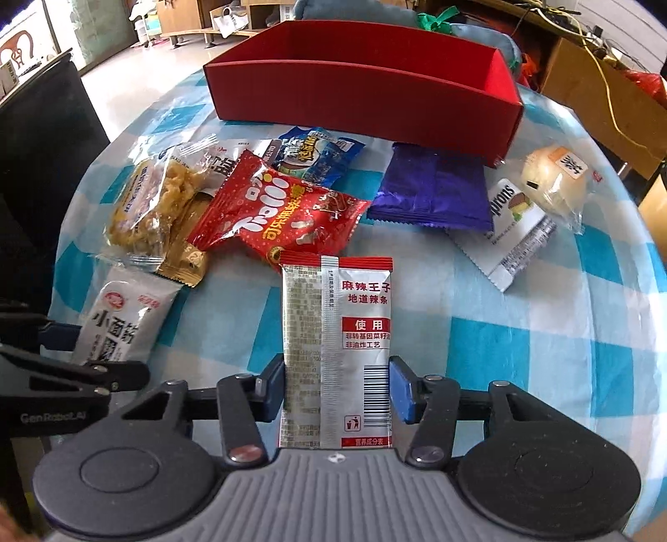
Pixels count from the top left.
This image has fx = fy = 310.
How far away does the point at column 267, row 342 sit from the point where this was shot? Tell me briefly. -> The point at column 267, row 342 has a depth from the camera of 17.7 cm.
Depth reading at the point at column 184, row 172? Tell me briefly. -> The point at column 184, row 172 has a depth from the camera of 19.8 cm.
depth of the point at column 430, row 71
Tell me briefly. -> The distance from the camera to the point at column 430, row 71 is 31.1 cm.
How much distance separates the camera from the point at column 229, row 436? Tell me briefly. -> In this image, the depth of the point at column 229, row 436 is roughly 6.2 cm.
